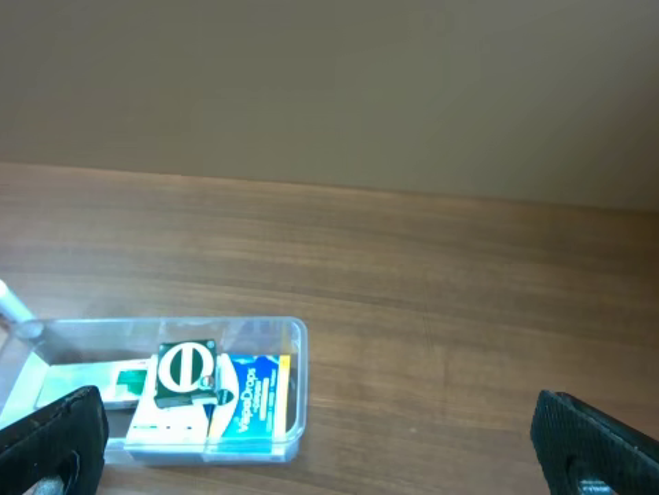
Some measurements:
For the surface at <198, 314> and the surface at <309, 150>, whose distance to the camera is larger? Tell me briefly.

It's the surface at <309, 150>.

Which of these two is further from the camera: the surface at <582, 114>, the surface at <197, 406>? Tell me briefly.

The surface at <582, 114> is further.

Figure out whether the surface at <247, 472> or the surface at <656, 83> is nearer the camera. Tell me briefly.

The surface at <247, 472> is nearer the lens.

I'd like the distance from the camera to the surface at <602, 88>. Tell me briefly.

Its depth is about 57.4cm.

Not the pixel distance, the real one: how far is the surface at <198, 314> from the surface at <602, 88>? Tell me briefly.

~61.0cm

